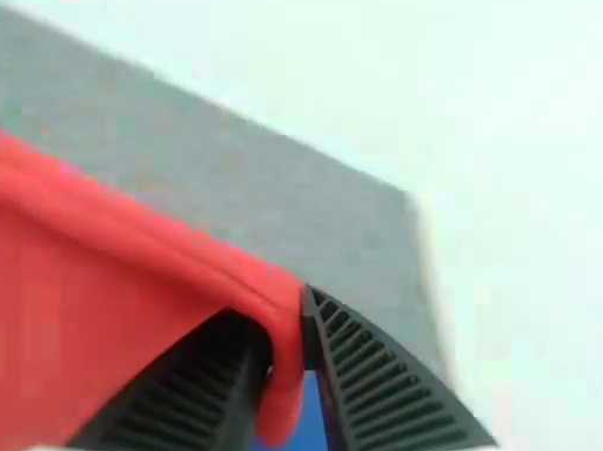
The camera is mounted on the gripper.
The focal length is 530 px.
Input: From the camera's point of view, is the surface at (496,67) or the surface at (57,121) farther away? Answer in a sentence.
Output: Seen from the camera, of the surface at (57,121) and the surface at (496,67) the further one is the surface at (496,67).
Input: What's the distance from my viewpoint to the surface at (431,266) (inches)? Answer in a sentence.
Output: In camera coordinates, the surface at (431,266) has a depth of 26.9 inches.
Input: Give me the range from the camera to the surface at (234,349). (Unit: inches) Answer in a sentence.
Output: From the look of it, the surface at (234,349) is 4.4 inches from the camera.
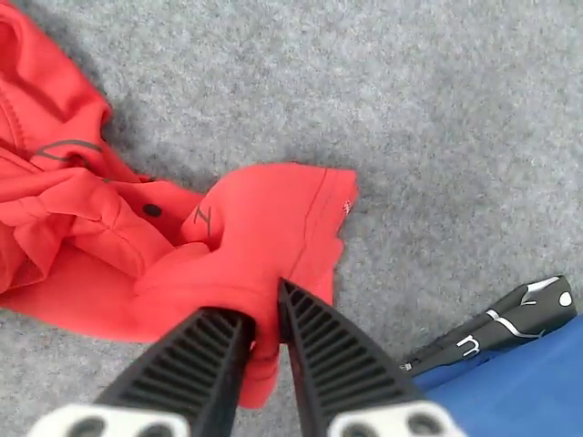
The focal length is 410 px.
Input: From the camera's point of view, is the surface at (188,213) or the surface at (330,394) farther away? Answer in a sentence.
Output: Seen from the camera, of the surface at (330,394) and the surface at (188,213) the further one is the surface at (188,213).
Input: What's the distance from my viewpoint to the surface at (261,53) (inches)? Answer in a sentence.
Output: In camera coordinates, the surface at (261,53) has a depth of 10.3 inches.
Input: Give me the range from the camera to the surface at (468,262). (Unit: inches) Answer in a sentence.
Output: From the look of it, the surface at (468,262) is 11.8 inches from the camera.
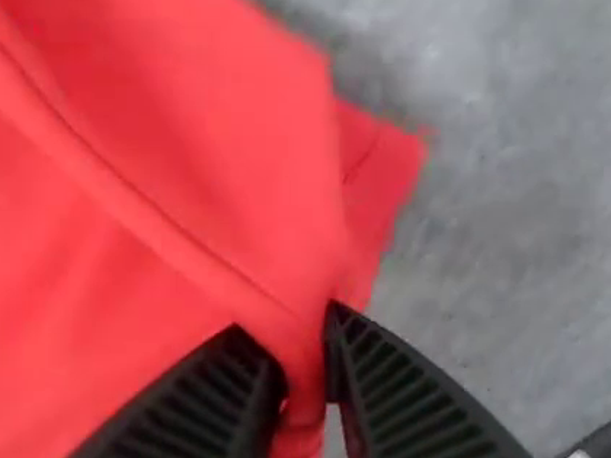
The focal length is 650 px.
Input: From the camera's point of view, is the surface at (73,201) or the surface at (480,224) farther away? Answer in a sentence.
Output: Seen from the camera, of the surface at (480,224) and the surface at (73,201) the further one is the surface at (480,224).
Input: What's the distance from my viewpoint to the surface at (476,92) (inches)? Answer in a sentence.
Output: In camera coordinates, the surface at (476,92) has a depth of 8.8 inches.
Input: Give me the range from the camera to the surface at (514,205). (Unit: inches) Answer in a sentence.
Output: From the look of it, the surface at (514,205) is 9.1 inches from the camera.
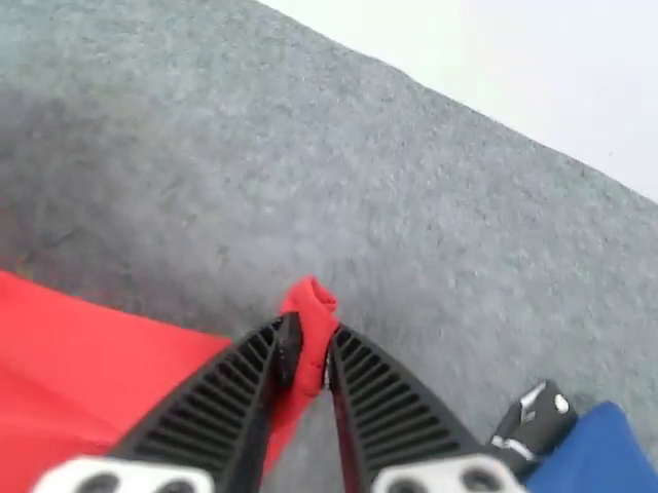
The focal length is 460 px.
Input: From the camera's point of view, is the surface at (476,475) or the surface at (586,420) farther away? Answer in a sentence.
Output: Seen from the camera, of the surface at (586,420) and the surface at (476,475) the further one is the surface at (586,420).
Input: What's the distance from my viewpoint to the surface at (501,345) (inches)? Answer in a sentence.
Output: In camera coordinates, the surface at (501,345) has a depth of 12.8 inches.
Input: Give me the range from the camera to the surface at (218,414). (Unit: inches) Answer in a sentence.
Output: From the look of it, the surface at (218,414) is 3.6 inches from the camera.
